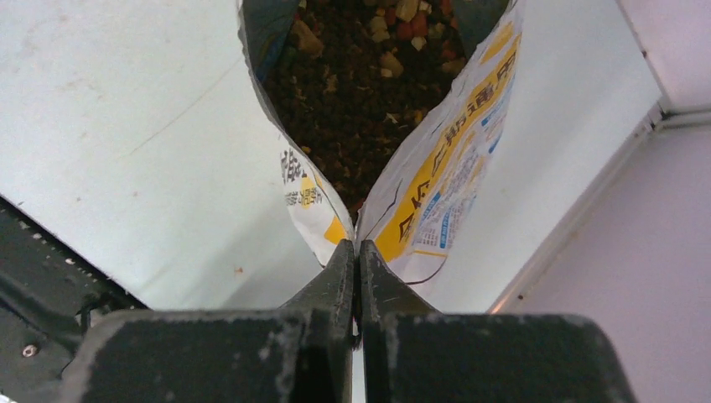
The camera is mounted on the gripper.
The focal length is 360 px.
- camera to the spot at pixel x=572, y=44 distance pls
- 495 mm
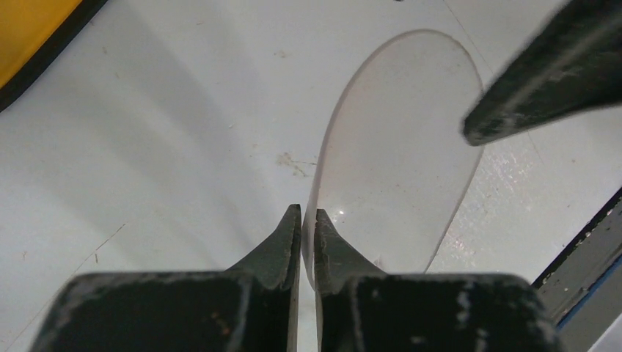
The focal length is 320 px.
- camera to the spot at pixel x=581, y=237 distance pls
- 322 mm
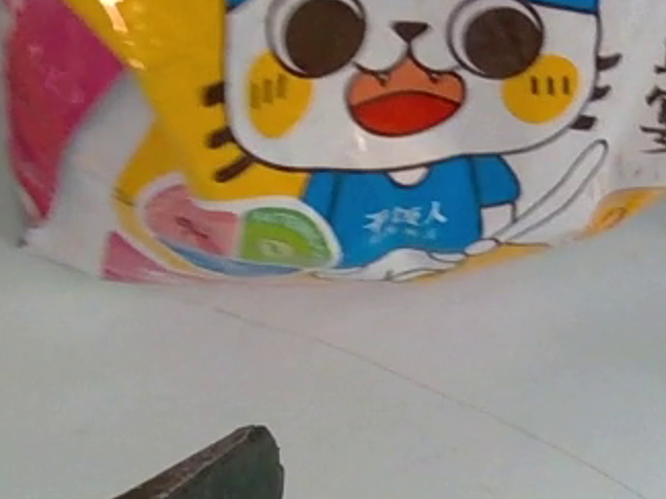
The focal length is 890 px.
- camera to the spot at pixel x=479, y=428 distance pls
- 384 mm
